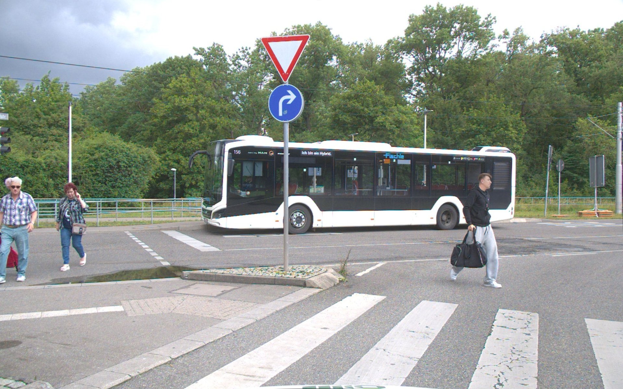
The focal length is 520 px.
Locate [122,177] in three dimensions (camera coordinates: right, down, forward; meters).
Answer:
(-13.99, -0.93, 37.66)

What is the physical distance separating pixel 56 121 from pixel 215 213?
4297 cm

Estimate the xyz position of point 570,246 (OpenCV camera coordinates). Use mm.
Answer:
(6888, 1435, 14193)

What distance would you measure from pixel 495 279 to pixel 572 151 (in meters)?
55.4

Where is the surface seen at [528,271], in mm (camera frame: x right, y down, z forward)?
(3954, 1433, 9795)

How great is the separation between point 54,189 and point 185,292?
101 feet

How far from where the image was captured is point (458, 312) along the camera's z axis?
21.5 ft

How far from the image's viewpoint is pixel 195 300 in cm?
699

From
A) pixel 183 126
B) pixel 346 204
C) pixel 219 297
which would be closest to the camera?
pixel 219 297

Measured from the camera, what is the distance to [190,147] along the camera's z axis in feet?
188

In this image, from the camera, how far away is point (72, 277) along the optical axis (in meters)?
8.75

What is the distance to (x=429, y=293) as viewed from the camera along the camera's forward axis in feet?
25.0

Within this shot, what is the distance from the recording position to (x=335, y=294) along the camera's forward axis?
7.56 metres

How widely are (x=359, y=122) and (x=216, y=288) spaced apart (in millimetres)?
39629

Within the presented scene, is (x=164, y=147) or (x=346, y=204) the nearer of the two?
(x=346, y=204)

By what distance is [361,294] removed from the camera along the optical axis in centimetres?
753

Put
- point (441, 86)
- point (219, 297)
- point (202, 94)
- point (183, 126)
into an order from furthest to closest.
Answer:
point (441, 86) → point (202, 94) → point (183, 126) → point (219, 297)

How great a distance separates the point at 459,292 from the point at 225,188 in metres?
9.74

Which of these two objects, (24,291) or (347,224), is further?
(347,224)

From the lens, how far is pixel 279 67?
28.3ft

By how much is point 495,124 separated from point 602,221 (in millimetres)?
30441

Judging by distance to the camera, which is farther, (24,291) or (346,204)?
(346,204)

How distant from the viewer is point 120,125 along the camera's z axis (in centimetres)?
7595
